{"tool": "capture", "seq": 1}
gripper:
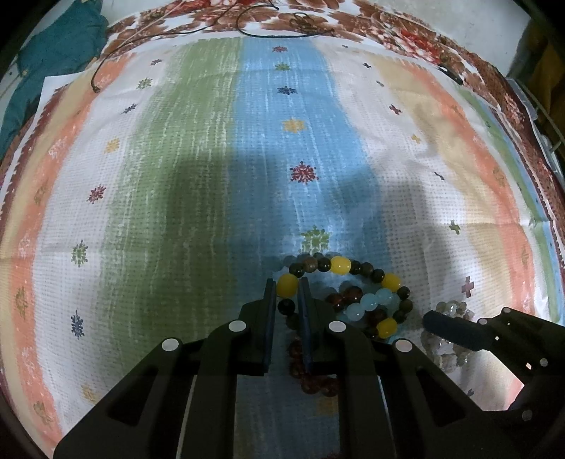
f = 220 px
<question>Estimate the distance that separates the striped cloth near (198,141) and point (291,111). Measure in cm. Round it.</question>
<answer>9 centimeters.</answer>
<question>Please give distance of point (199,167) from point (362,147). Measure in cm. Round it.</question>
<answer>14 centimeters.</answer>
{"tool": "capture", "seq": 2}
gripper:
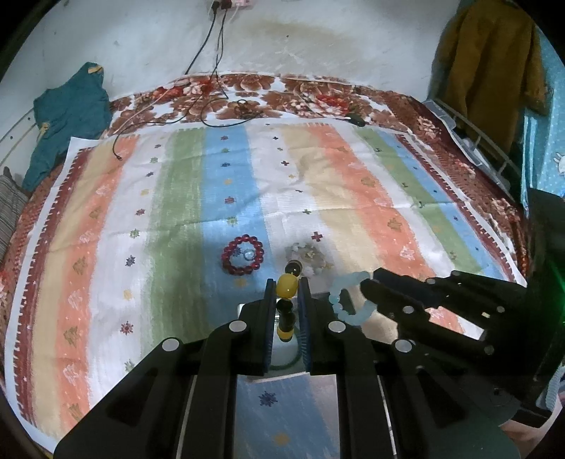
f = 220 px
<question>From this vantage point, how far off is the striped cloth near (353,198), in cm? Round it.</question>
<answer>46 centimeters.</answer>
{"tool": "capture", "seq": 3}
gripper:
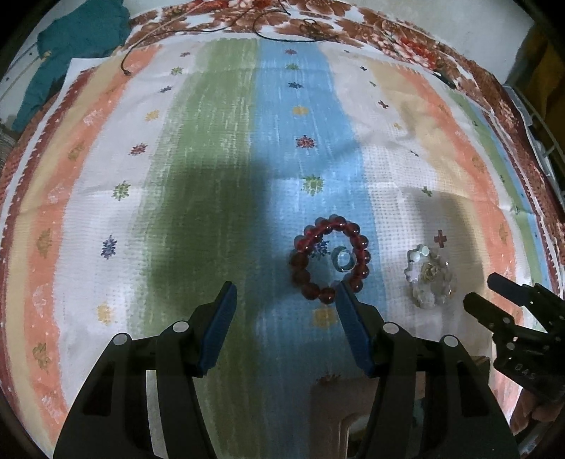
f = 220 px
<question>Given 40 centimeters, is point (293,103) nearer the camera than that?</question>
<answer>Yes.</answer>
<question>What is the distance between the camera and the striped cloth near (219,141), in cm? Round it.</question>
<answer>20 centimeters.</answer>
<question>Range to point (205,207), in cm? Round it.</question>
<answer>17 centimeters.</answer>
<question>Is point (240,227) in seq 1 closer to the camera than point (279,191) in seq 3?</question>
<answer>Yes.</answer>
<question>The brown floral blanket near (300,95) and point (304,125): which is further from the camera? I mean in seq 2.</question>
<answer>The brown floral blanket near (300,95).</answer>
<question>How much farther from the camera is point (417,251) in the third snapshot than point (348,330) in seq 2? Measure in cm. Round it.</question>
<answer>11 centimeters.</answer>
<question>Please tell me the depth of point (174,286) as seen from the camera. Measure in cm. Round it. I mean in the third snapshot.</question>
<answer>15 centimeters.</answer>
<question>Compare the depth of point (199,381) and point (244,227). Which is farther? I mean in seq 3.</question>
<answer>Point (244,227).</answer>
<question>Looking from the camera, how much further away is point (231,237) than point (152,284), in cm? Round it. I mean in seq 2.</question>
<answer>8 centimeters.</answer>
